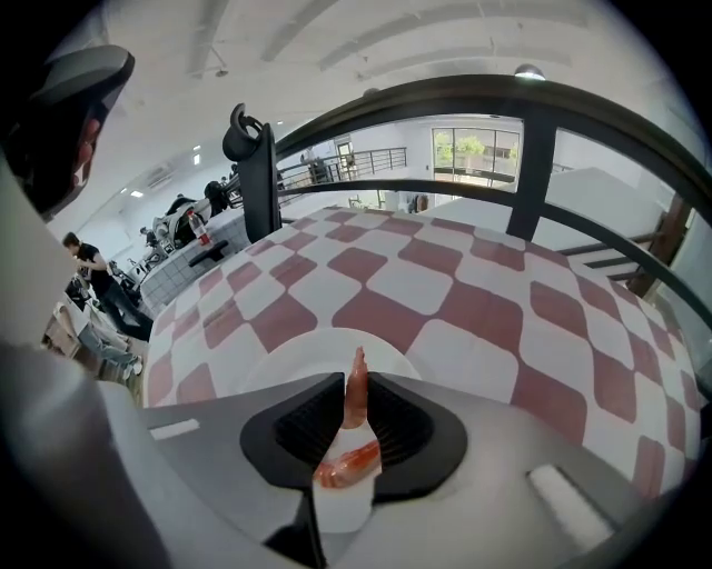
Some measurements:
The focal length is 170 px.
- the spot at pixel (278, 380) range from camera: 12.8 centimetres
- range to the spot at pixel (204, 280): 31.1 centimetres
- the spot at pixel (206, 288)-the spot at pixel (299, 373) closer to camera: the spot at pixel (299, 373)
